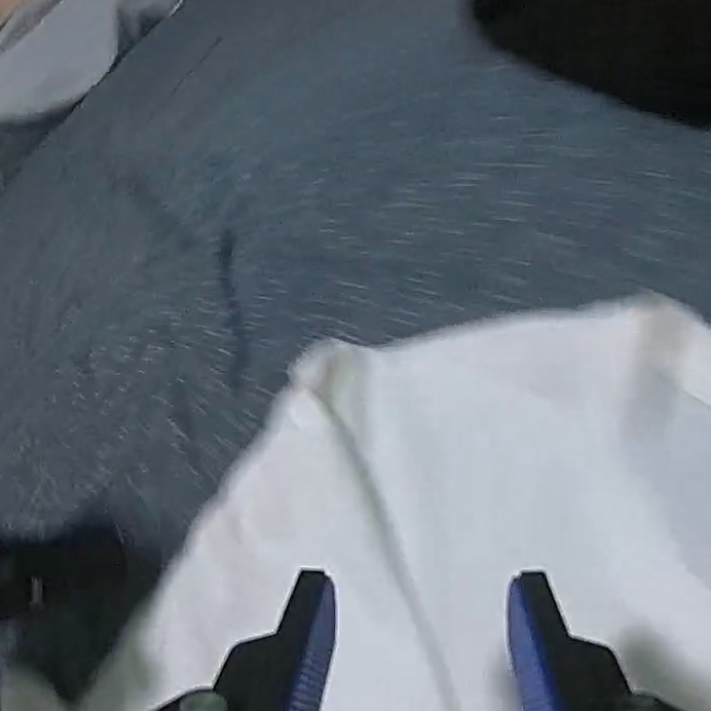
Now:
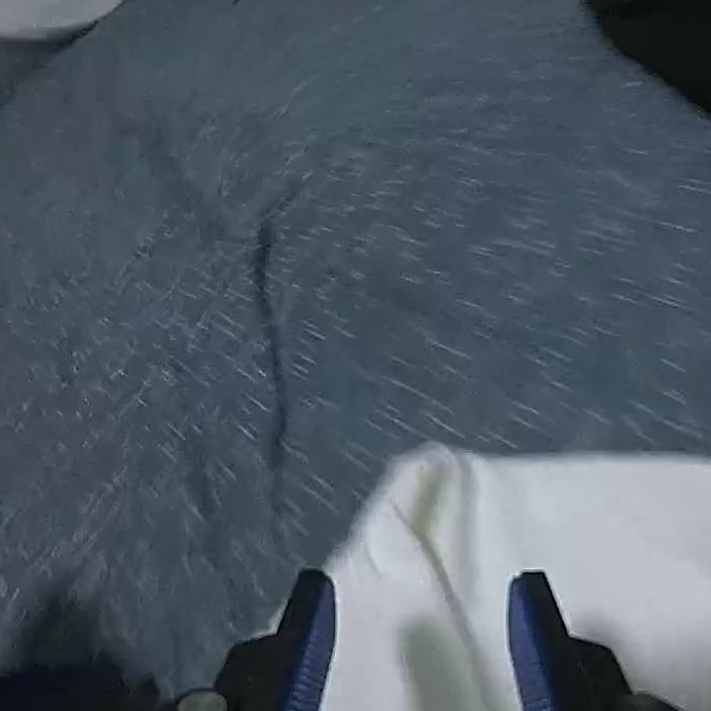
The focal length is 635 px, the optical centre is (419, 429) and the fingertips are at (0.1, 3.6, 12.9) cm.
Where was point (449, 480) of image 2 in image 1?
[346, 362]
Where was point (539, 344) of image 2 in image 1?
[418, 269]
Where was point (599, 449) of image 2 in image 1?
[453, 324]
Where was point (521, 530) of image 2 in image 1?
[403, 394]
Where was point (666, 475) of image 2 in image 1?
[503, 331]
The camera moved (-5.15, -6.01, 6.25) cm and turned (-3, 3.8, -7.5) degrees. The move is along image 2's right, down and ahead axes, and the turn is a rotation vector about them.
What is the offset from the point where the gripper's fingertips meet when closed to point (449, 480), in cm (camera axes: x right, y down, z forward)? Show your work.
Same point in image 1: (346, 362)
Lens distortion: small
With the camera's turn undone = (346, 362) rotated by (3, -3.8, 7.5) degrees = (314, 316)
Disparity in y = 316 - 480 = -164 px
Pixels from centre = 316 - 429 = -113 px
Depth = (focal length × move down - pixels from centre × move ahead) / disparity = (635 × (-6.01) - (-113) × 6.25) / (-164) = (-3816.35 - (-706.25)) / (-164) = -3110.1 / (-164) = 19.0 cm
Right of the camera = (x - centre x) × depth / focal length = (449 - 419) × 19.0 / 635 = 0.9 cm
Down from the camera = (y - centre y) × depth / focal length = (480 - 429) × 19.0 / 635 = 1.5 cm
From the fingertips = (right, down, depth) - fingertips = (0.9, 1.5, 19.0) - (0.1, 3.6, 12.9) = (0.8, -2.1, 6.1) cm
Is that point where the fingertips would close? no
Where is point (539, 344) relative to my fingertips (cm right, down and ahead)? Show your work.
Same point in image 1: (418, 269)
Lens distortion: small
With the camera's turn undone = (418, 269) rotated by (3, -3.8, 7.5) degrees = (399, 231)
Disparity in x = 399 - 539 = -140 px
Pixels from centre = 399 - 419 = -20 px
Depth = (focal length × move right - pixels from centre × move ahead) / disparity = (635 × (-5.15) - (-20) × 6.25) / (-140) = (-3270.25 - (-125)) / (-140) = -3145.25 / (-140) = 22.5 cm
Right of the camera = (x - centre x) × depth / focal length = (539 - 419) × 22.5 / 635 = 4.3 cm
Down from the camera = (y - centre y) × depth / focal length = (344 - 429) × 22.5 / 635 = -3.0 cm
From the fingertips = (right, down, depth) - fingertips = (4.3, -3.0, 22.5) - (0.1, 3.6, 12.9) = (4.2, -6.6, 9.6) cm
Is that point where the fingertips would close? no
